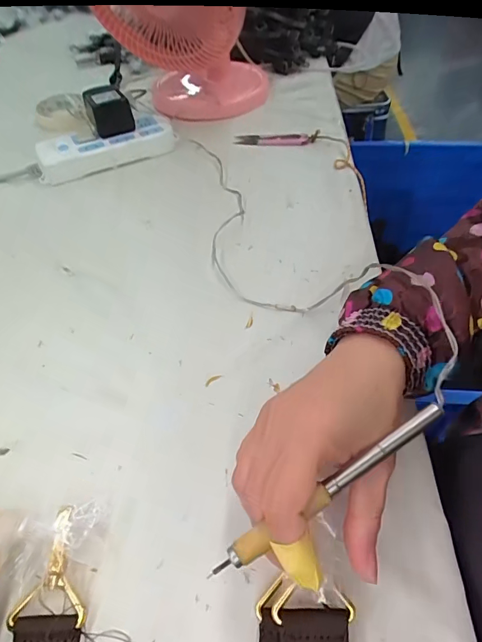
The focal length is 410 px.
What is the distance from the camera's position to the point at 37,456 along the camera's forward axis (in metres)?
0.295

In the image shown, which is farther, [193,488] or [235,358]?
[235,358]

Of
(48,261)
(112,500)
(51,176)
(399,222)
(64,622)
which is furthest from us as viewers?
(399,222)

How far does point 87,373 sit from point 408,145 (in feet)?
3.539

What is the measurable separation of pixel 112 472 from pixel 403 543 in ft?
0.639

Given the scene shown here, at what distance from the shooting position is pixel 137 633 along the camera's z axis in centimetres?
22.7

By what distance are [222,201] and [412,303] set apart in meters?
0.309

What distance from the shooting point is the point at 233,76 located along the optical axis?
798 mm

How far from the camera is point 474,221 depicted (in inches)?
12.39

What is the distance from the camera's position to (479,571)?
9.00 inches

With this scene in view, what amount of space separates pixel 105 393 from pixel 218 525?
0.448 feet

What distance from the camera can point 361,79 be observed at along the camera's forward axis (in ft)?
4.109

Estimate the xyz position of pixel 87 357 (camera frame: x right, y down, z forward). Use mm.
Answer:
(-131, 31, 351)

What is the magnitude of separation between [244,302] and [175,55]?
0.451 metres

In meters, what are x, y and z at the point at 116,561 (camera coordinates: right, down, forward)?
(-0.076, 0.147, 0.249)

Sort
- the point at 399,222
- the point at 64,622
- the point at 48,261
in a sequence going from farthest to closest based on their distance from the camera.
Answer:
1. the point at 399,222
2. the point at 48,261
3. the point at 64,622

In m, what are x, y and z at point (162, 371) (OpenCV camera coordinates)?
(-0.066, 0.042, 0.340)

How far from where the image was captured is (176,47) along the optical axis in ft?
1.948

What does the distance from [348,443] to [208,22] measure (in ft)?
1.918

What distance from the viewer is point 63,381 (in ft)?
1.097

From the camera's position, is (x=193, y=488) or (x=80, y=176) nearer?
(x=193, y=488)

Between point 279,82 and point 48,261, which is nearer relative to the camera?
point 48,261

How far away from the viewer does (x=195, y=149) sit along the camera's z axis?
571 mm
